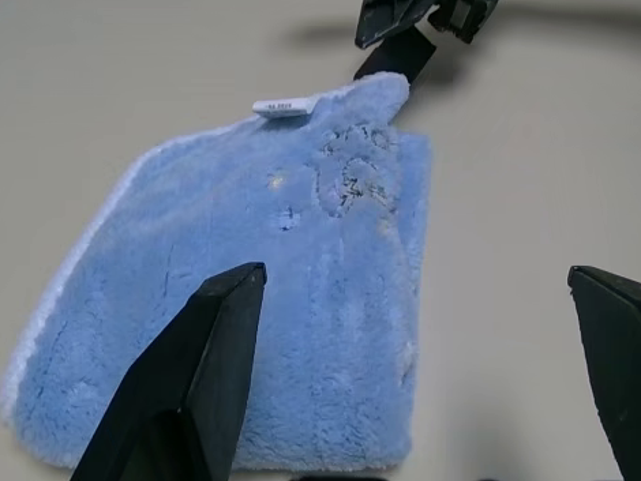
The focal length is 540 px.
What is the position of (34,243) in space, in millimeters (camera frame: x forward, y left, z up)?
(252, 128, -1)

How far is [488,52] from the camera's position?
33.1 cm

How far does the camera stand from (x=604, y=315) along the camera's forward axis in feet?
0.332

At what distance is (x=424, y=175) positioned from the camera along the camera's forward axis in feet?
0.795

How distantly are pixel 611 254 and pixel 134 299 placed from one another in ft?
0.622

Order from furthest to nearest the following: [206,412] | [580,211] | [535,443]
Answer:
[580,211]
[535,443]
[206,412]

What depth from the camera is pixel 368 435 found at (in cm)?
16.5

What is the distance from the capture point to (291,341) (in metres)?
0.182

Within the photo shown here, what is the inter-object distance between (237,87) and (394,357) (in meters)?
0.216

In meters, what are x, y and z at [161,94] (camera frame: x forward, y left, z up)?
(0.333, 0.096, 0.089)

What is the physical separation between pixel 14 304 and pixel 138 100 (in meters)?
0.152

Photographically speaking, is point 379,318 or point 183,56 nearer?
point 379,318

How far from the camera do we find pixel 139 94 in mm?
336

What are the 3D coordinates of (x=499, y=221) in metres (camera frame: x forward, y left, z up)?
(0.230, -0.079, 0.008)

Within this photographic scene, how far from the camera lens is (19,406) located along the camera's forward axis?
7.45 inches

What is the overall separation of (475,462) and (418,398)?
0.089ft

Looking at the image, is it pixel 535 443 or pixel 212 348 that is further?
pixel 535 443

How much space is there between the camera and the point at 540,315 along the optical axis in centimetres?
19.6

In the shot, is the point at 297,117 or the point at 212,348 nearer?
the point at 212,348

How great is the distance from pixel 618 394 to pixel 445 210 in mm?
150

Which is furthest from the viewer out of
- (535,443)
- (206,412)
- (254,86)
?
(254,86)

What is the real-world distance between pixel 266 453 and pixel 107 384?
6.2 centimetres

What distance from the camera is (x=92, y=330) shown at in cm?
20.5
